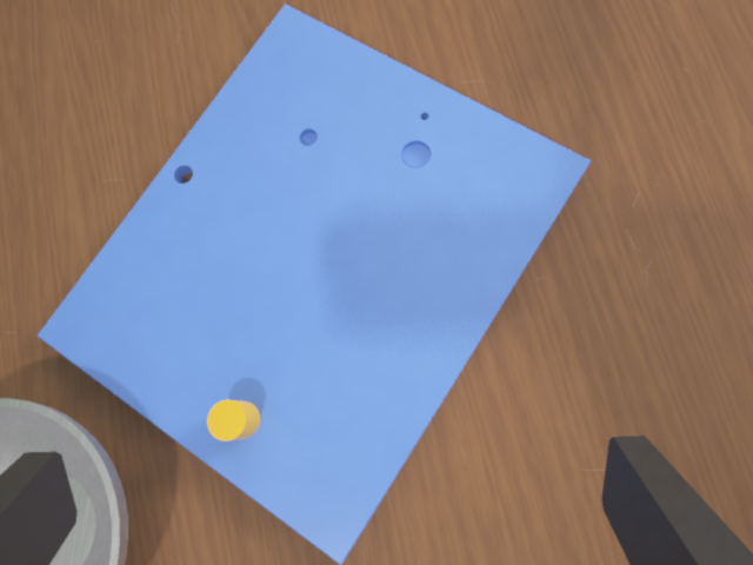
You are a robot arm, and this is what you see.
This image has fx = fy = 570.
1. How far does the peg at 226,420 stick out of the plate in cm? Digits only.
2.0
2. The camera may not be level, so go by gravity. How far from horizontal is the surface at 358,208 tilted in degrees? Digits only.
0
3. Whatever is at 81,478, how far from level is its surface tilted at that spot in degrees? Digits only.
34
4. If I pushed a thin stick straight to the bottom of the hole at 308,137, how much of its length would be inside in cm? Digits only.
0.4
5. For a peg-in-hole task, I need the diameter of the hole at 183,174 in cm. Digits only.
1.0
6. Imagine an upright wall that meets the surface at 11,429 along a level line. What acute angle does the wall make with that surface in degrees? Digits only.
40
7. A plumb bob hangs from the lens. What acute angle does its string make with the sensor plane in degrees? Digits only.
75
